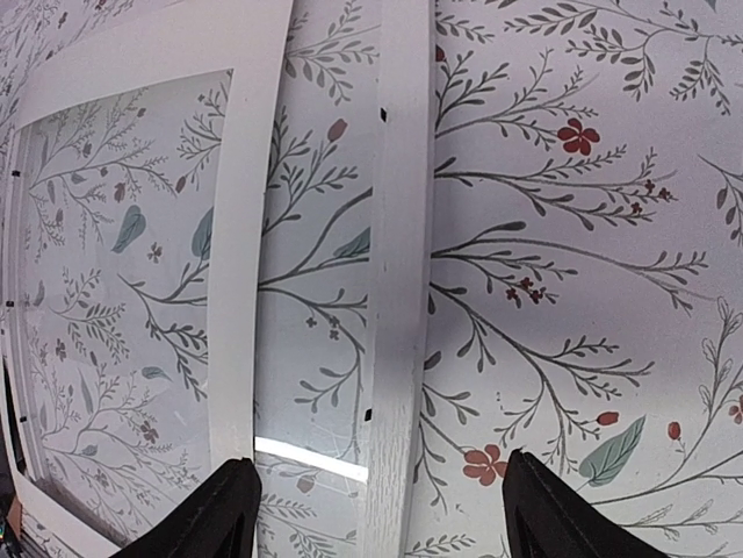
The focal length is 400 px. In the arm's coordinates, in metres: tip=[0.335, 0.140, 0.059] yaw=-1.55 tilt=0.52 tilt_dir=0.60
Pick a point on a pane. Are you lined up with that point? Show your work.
Pane: pixel (120, 173)
Going straight down, the gripper lands at: (417, 416)
Gap right in the image ~ -0.168 m
Gap up in the image ~ 0.114 m
Image right, in the arm's axes = (cos(yaw), sin(yaw)) = (cos(-1.55), sin(-1.55)) = (0.021, -1.000)
Image up, in the arm's axes = (-sin(yaw), cos(yaw)) = (1.000, 0.021)
Move = gap right * image right + gap up * image up = -0.168 * (0.021, -1.000) + 0.114 * (1.000, 0.021) = (0.110, 0.170) m
New position = tip + move = (0.335, 0.140) + (0.110, 0.170) = (0.445, 0.310) m
Distance to move = sqrt(0.110**2 + 0.170**2) = 0.202 m
Lined up (within 0.02 m)? 0.202 >= 0.02, so no
